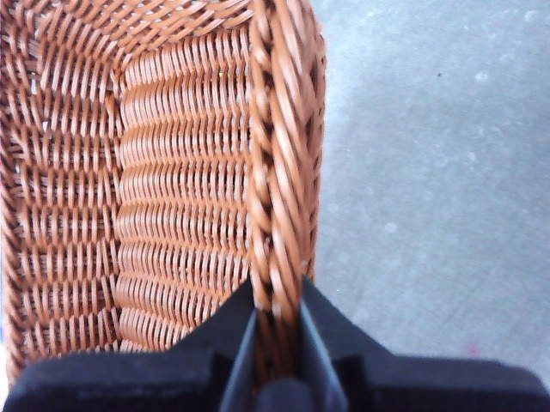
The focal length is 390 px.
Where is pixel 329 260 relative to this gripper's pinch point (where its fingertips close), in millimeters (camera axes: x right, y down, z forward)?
(48, 31, 257)

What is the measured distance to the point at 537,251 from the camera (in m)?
0.333

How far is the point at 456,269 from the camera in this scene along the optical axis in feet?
1.147

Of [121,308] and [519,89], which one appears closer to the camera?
[121,308]

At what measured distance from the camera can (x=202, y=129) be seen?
0.203 m

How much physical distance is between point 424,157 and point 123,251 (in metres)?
0.296

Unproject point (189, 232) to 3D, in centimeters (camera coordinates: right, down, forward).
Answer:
(-4.9, 1.5, 20.6)

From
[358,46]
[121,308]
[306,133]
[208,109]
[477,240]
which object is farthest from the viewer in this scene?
[358,46]

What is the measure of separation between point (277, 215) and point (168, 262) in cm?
12.8

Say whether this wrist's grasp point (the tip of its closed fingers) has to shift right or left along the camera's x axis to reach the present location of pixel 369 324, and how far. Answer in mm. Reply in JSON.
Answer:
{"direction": "right", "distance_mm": 81}

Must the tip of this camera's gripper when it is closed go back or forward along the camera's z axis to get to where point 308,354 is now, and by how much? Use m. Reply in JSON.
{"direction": "back", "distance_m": 0.034}

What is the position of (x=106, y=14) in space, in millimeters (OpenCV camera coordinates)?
(-89, -98, 199)

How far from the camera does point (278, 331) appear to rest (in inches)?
4.04

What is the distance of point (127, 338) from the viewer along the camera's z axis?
23.6cm

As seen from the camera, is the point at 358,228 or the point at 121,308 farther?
the point at 358,228

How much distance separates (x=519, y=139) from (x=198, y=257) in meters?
0.328

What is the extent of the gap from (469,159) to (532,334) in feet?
0.536

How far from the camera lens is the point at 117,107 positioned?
24.7 cm

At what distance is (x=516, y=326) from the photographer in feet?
1.054

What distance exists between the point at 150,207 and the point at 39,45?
0.105 metres

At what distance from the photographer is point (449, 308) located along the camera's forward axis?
34.2 centimetres

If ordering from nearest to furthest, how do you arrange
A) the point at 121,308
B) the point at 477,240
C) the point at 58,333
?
the point at 58,333 < the point at 121,308 < the point at 477,240

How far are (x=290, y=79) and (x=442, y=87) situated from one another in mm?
358

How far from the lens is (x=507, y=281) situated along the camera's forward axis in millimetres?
334

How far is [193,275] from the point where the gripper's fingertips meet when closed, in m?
0.082

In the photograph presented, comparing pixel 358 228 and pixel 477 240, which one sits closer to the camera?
pixel 477 240

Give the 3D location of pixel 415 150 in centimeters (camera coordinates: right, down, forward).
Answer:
(13.7, -5.6, 39.7)
